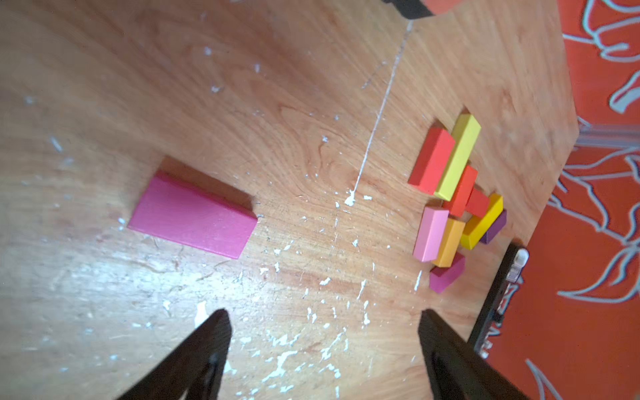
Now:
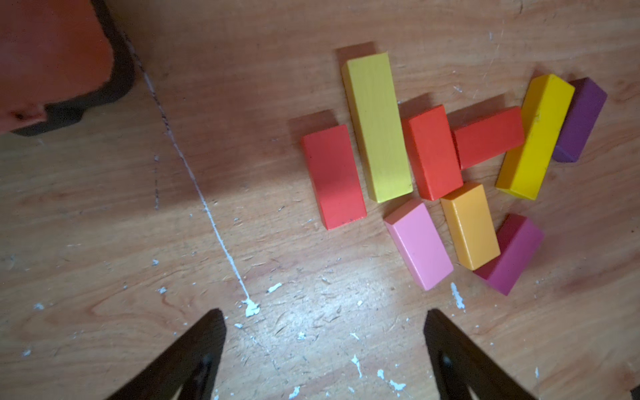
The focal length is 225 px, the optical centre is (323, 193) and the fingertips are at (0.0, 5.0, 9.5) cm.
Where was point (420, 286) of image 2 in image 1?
[418, 257]
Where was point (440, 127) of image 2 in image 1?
[471, 180]
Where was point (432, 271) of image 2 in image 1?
[430, 251]
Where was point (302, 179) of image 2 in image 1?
[417, 149]
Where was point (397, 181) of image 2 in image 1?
[448, 190]
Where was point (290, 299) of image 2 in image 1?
[368, 212]
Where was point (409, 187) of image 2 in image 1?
[449, 197]
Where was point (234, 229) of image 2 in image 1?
[379, 142]
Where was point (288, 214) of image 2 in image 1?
[401, 161]
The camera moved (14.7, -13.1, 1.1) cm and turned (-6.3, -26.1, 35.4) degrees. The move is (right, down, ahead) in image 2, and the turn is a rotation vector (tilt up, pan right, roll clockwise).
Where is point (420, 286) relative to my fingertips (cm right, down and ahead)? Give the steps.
Same point in image 1: (418, 257)
Lens distortion: small
Without the rotation = (418, 257) rotated by (6.3, 26.1, -35.4) degrees = (596, 120)
Shift in x = 596 − 420 = 176 px
Pixels from centre = 596 − 323 = 273 px
Depth = (focal length × move right − pixels from centre × move ahead) ÷ shift = (225 × 14.7 − 273 × 1.1) ÷ 176 = (3307.5 − 300.3) ÷ 176 = 3007.2 ÷ 176 = 17.1 cm
Right of the camera ≈ 7.4 cm
Down from the camera ≈ 6.6 cm
Offset = (right, down, depth) − fingertips = (7.4, 6.6, 17.1) − (0.0, 5.0, 9.5) = (7.4, 1.6, 7.6) cm
Between the fingers? no
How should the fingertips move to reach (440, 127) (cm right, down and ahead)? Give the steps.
Same point in image 1: (471, 180)
Lens distortion: small
Without the rotation = (471, 180) rotated by (6.3, 26.1, -35.4) degrees = (627, -41)
Shift in x = 627 − 440 = 187 px
Pixels from centre = 627 − 323 = 304 px
Depth = (focal length × move right − pixels from centre × move ahead) ÷ shift = (225 × 14.7 − 304 × 1.1) ÷ 187 = (3307.5 − 334.4) ÷ 187 = 2973.1 ÷ 187 = 15.9 cm
Right of the camera ≈ 8.3 cm
Down from the camera ≈ -4.4 cm
Offset = (right, down, depth) − fingertips = (8.3, -4.4, 15.9) − (0.0, 5.0, 9.5) = (8.3, -9.4, 6.4) cm
Between the fingers? no
